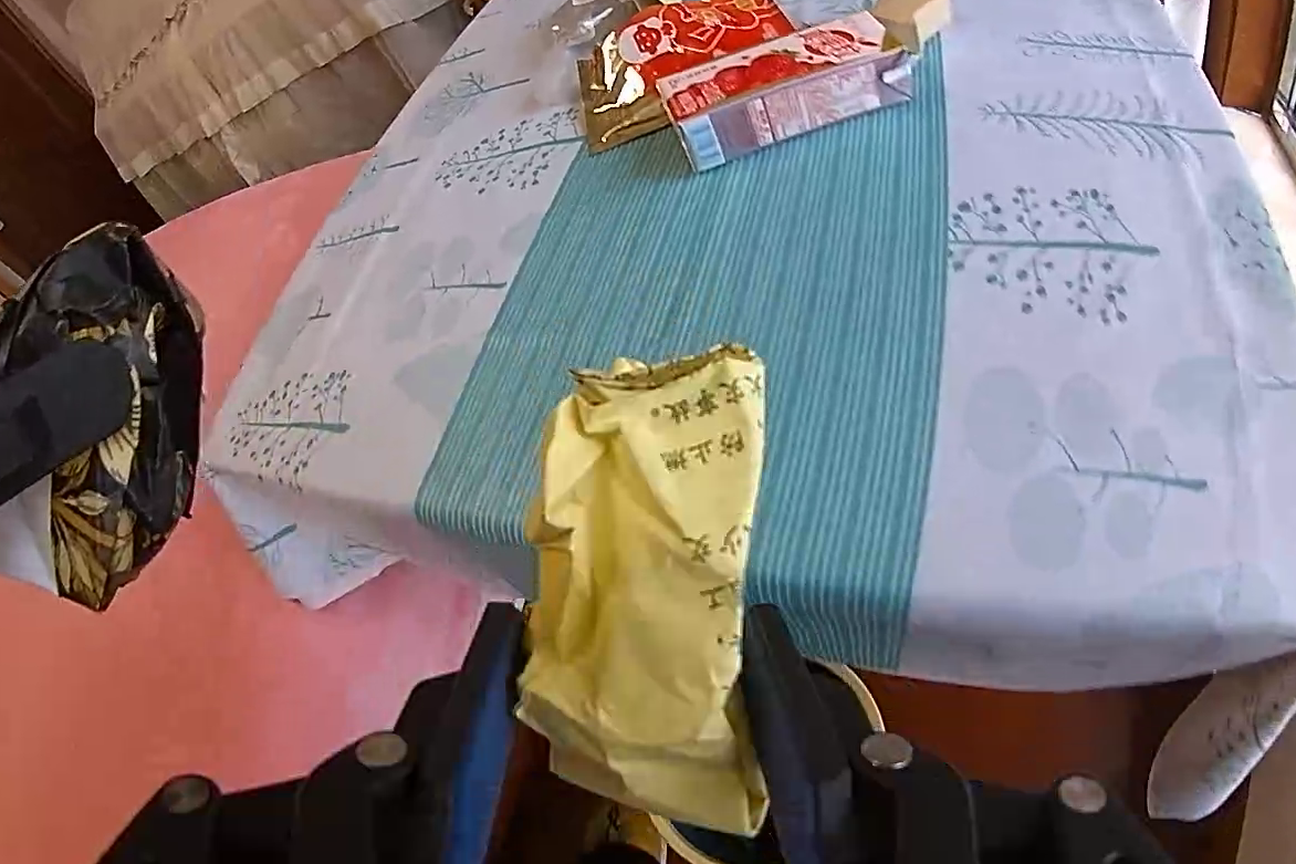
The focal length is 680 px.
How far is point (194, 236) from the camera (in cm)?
101.1
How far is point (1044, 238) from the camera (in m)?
0.258
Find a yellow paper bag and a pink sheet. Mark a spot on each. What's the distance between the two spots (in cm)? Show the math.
Yellow paper bag: at (638, 523), depth ≈ 10.0 cm
Pink sheet: at (251, 714), depth ≈ 47.7 cm
Gap in the image plane ≈ 39.0 cm
Depth gap = 47.7 − 10.0 = 37.7 cm
Distance = √(gap in the image plane² + depth gap²) = √(39.0² + 37.7²) = 54.2 cm
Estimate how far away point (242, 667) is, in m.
0.501
